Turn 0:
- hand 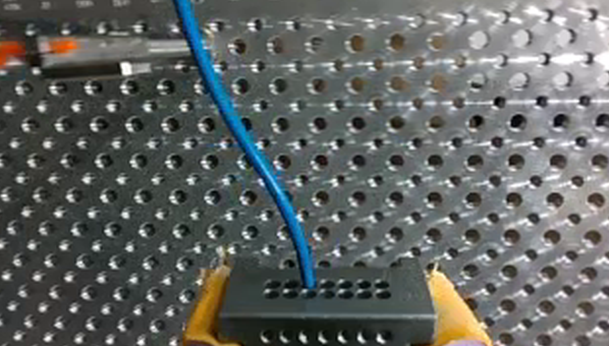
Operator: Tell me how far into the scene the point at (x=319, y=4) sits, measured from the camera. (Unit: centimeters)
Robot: 29.7cm.
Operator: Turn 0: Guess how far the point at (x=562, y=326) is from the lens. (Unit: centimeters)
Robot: 31.7cm.
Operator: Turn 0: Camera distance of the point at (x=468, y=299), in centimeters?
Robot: 32.3cm.
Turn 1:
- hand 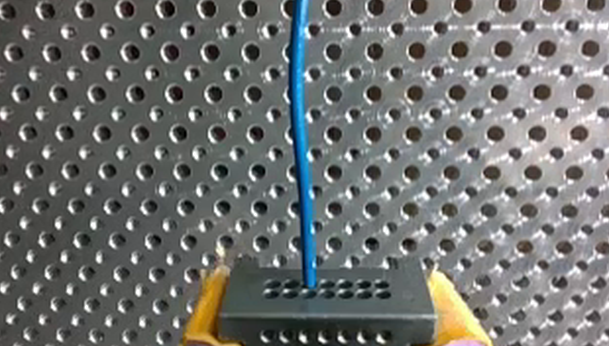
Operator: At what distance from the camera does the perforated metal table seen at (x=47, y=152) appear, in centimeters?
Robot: 32.2cm.
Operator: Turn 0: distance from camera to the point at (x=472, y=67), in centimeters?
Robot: 29.2cm.
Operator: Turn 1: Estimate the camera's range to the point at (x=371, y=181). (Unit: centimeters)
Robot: 30.7cm.
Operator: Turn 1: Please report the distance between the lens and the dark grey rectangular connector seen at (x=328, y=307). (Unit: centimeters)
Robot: 10.8cm.
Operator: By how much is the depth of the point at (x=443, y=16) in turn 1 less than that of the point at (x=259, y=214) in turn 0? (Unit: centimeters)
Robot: 4.5cm.
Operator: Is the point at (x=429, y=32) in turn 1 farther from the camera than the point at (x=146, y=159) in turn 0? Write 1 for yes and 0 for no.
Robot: 0
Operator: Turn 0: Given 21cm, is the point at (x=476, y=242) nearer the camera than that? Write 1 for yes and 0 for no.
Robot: 0
